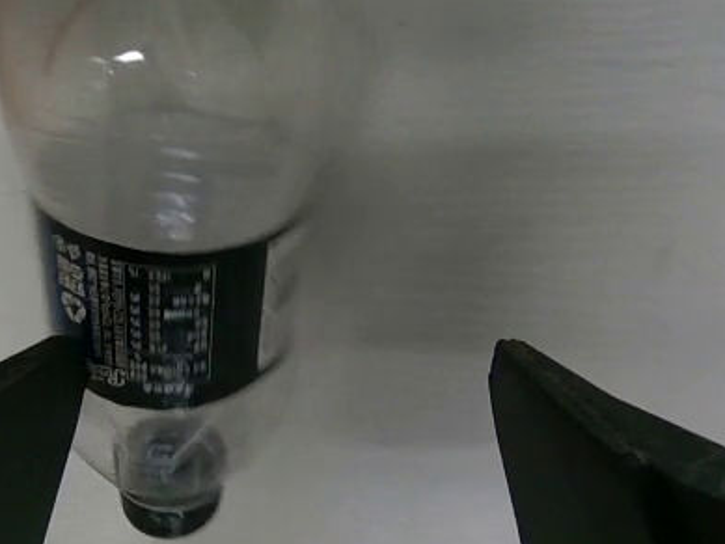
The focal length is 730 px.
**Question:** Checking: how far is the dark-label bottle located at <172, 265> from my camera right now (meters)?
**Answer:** 0.128 m, roughly.

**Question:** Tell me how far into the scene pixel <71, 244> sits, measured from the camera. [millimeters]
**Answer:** 129 mm.

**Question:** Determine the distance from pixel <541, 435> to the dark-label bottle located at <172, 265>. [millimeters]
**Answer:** About 68 mm, straight-line.

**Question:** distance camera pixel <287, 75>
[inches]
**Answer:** The depth is 4.6 in.

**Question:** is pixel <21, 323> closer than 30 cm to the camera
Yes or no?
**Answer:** yes

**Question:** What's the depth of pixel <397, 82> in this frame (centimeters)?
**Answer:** Roughly 16.7 cm from the viewpoint.

